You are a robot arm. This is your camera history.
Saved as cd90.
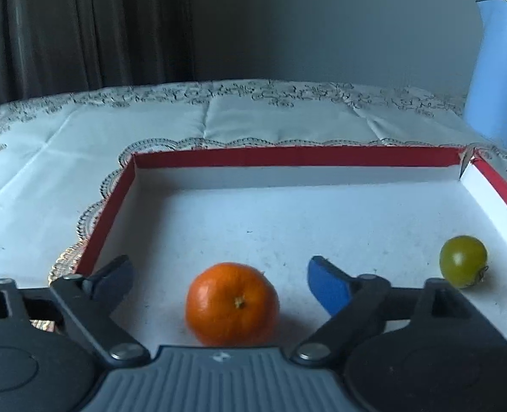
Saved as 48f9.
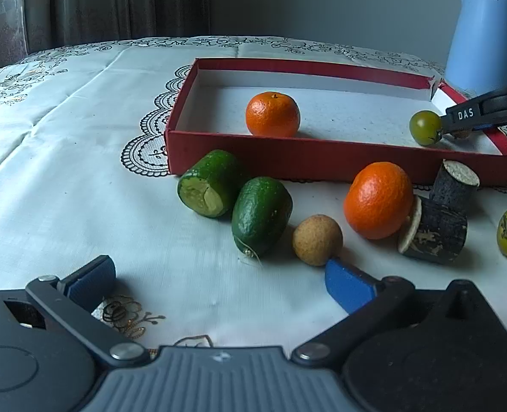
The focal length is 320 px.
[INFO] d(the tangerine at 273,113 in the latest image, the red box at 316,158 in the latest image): 5.3 cm
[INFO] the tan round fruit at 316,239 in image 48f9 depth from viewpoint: 15.2 cm
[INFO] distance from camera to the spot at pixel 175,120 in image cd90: 37.1 cm
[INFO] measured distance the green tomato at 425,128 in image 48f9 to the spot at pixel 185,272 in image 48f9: 24.0 cm
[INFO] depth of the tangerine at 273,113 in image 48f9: 23.0 cm
